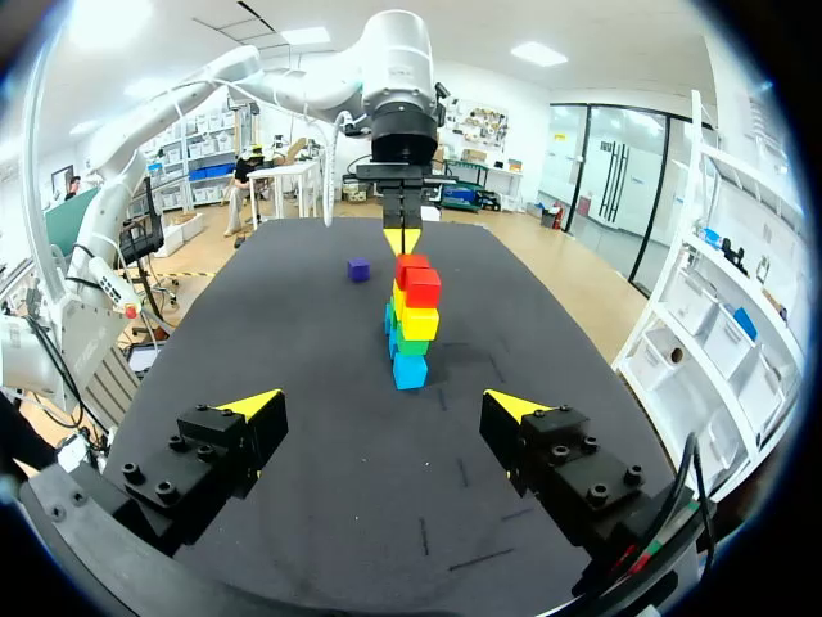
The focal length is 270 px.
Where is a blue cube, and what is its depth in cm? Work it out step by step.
Location: (409, 366)
Opposite edges: (393, 370), (427, 370)
Span in pixels = 427 − 393 = 34 px
Physical span ≈ 3.5 cm
Distance = focal length × physical span ÷ span in pixels = 270 × 3.5 ÷ 34 = 27.8 cm
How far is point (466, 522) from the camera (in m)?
0.164
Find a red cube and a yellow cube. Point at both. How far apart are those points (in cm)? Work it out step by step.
Red cube: pixel (424, 286), depth ≈ 25.1 cm
Yellow cube: pixel (420, 321), depth ≈ 26.0 cm
Gap in the image plane ≈ 3.4 cm
Depth gap = 26.0 − 25.1 = 0.9 cm
Total distance = √(gap in the image plane² + depth gap²) = √(3.4² + 0.9²) = 3.5 cm
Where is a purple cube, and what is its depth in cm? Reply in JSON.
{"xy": [357, 266], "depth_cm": 46.1}
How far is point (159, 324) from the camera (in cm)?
113.9
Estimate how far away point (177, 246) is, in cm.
227.7
